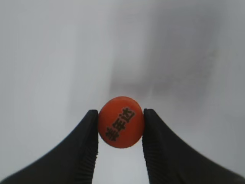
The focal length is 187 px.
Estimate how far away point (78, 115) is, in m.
0.17
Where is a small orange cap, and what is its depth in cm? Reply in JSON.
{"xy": [120, 121], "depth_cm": 11.2}
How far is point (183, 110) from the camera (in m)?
0.15
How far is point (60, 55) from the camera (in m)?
0.16
